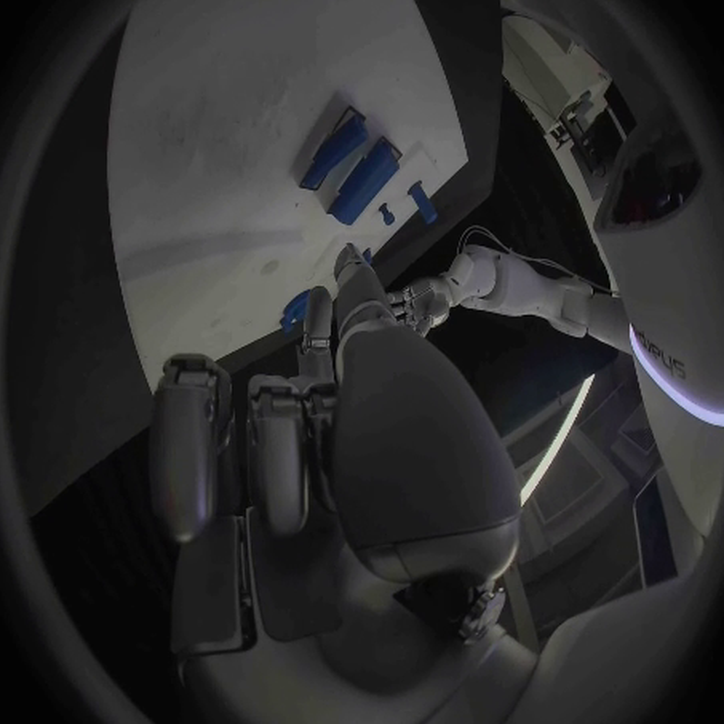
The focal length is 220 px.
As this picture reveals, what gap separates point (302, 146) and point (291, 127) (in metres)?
0.018

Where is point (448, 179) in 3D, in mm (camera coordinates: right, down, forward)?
(152, -253, 305)

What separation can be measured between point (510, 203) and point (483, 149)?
1.110 meters

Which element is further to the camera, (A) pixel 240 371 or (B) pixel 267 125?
(A) pixel 240 371

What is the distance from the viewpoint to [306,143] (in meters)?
0.114

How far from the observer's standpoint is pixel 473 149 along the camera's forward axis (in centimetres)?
25.1

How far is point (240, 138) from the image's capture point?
3.22 inches

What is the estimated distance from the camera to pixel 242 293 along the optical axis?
7.71 inches

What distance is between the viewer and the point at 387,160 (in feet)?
0.448

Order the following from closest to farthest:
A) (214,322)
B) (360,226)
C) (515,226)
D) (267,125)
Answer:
(267,125), (214,322), (360,226), (515,226)

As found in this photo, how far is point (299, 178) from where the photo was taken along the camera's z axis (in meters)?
0.138

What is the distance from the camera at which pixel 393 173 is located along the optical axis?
147 mm

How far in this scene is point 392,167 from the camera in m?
0.142

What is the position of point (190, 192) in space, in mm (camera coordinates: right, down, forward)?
(-99, -79, 85)

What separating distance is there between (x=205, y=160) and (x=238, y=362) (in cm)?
37.9

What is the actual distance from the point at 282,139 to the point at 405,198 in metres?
0.213

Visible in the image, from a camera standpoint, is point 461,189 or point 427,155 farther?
point 461,189

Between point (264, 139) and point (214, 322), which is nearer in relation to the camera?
point (264, 139)

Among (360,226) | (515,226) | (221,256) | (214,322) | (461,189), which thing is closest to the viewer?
(221,256)

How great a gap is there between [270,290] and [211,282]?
99 mm

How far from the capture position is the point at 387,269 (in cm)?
62.1

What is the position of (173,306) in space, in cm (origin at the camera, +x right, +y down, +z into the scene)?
(-15.0, -3.5, 12.9)

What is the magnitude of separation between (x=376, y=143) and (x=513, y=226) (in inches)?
52.57
